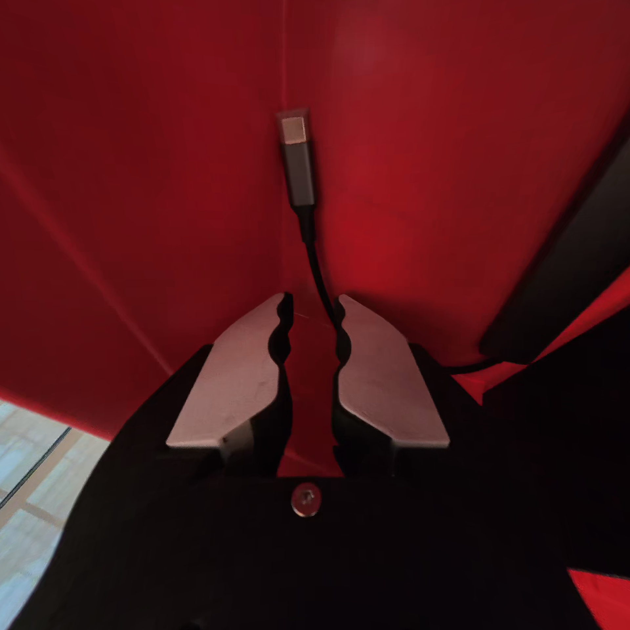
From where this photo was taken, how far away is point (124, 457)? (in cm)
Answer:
6.0 cm
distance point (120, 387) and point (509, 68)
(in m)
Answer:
0.130 m
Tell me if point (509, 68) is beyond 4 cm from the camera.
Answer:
Yes
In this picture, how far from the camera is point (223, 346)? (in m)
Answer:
0.093 m
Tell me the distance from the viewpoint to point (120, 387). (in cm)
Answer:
7.5 cm
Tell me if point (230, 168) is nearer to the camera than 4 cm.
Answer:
No
